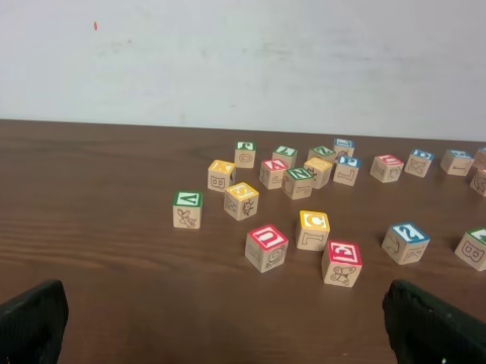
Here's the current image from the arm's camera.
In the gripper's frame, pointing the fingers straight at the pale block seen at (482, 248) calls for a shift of 26.6 cm right and 13.5 cm down.
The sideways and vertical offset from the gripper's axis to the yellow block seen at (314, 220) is 9.7 cm right and 11.8 cm down.
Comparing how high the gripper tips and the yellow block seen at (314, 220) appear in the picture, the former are lower.
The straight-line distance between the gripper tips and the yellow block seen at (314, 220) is 27.2 cm.
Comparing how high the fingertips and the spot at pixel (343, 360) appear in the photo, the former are higher.
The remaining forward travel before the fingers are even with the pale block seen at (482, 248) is 20.0 cm.
